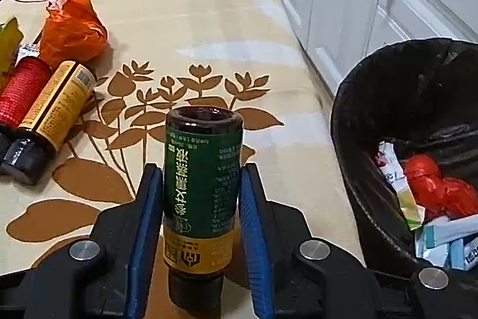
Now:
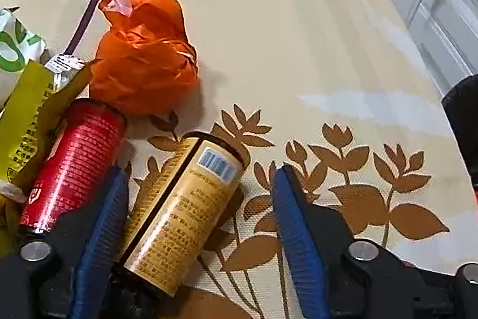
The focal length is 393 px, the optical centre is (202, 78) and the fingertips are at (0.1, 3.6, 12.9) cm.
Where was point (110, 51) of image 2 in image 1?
[47, 28]
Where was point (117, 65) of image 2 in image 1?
[50, 35]
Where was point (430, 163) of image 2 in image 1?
[272, 83]
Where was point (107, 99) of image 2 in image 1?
[46, 58]
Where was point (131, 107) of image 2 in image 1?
[60, 61]
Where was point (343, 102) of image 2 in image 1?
[207, 50]
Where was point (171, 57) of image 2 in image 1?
[80, 26]
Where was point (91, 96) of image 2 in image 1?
[37, 56]
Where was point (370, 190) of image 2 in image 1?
[216, 100]
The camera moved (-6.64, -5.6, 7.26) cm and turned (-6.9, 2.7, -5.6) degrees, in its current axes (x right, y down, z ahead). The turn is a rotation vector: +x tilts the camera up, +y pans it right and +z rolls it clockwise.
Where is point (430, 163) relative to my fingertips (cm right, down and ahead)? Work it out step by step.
Same point in image 1: (272, 83)
Lens distortion: too large to triangulate
Estimated depth: about 14.3 cm
Right of the camera: about 9.6 cm
Down from the camera: about 3.6 cm
Offset = (right, down, depth) - fingertips = (9.6, 3.6, 14.3) - (0.1, 3.6, 12.9) = (9.5, 0.0, 1.4) cm
If I closed now, would that point be between the fingertips? no
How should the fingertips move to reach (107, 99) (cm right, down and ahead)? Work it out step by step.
Same point in image 1: (46, 58)
Lens distortion: small
With the camera's turn undone = (46, 58) rotated by (6.9, -2.7, 5.6) degrees = (27, -8)
Shift in y = -8 - 99 = -107 px
Pixels from centre = -8 - 78 = -86 px
Depth = (focal length * move down - pixels from centre * move ahead) / shift = (393 * (-5.6) - (-86) * 7.26) / (-107) = (-2200.8 - (-624.36)) / (-107) = -1576.44 / (-107) = 14.7 cm
Right of the camera = (x - centre x) * depth / focal length = (107 - 202) * 14.7 / 393 = -3.6 cm
Down from the camera = (y - centre y) * depth / focal length = (99 - 78) * 14.7 / 393 = 0.8 cm
Offset = (right, down, depth) - fingertips = (-3.6, 0.8, 14.7) - (0.1, 3.6, 12.9) = (-3.7, -2.8, 1.8) cm
If I closed now, would that point be between the fingertips? no
